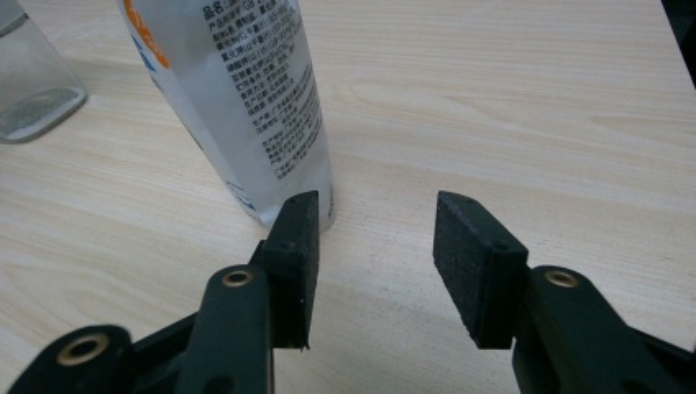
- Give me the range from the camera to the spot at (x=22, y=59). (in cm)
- 25.8cm.
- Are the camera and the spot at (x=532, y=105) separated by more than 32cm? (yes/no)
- No.
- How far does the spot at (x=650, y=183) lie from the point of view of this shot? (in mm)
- 178mm.
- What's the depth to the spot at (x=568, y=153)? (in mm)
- 197mm.
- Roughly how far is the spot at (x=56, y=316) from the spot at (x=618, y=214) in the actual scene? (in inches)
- 10.6in.
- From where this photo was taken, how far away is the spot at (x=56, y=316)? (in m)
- 0.167m.
